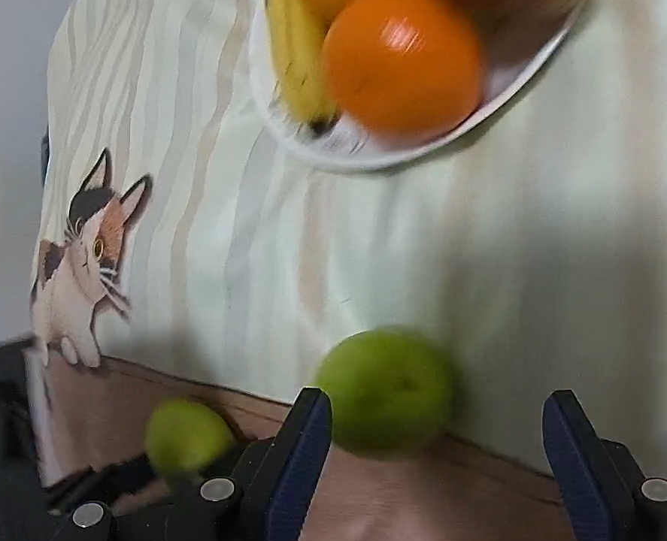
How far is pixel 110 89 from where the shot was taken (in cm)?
35.9

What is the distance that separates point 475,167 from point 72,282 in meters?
0.33

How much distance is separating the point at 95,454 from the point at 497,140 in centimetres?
37.9

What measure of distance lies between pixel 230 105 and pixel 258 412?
6.97 inches

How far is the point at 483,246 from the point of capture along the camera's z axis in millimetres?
165

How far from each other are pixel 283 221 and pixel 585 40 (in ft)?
0.53

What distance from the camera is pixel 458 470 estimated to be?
164mm

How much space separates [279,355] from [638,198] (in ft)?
0.56

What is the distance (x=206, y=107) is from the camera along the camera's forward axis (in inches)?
11.08

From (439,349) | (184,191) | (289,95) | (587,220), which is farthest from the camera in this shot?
(184,191)

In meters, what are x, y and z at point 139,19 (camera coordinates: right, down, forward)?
(-0.187, -0.219, 0.352)

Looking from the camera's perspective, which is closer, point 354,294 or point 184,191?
point 354,294

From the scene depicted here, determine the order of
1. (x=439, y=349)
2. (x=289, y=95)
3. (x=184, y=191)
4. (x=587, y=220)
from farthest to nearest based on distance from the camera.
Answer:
(x=184, y=191)
(x=289, y=95)
(x=439, y=349)
(x=587, y=220)

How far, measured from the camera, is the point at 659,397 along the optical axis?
11.3 cm

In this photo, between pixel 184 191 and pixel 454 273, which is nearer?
pixel 454 273

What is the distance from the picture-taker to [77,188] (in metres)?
0.36

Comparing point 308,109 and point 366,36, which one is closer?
point 366,36

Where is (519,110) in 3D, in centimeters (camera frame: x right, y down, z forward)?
(6.9, -6.2, 16.1)

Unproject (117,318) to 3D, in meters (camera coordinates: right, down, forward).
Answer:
(-0.152, 0.032, 0.300)

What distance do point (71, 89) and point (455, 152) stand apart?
1.486ft

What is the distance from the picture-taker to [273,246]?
0.24 meters

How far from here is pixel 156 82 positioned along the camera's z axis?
0.32m

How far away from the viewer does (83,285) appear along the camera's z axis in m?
0.33
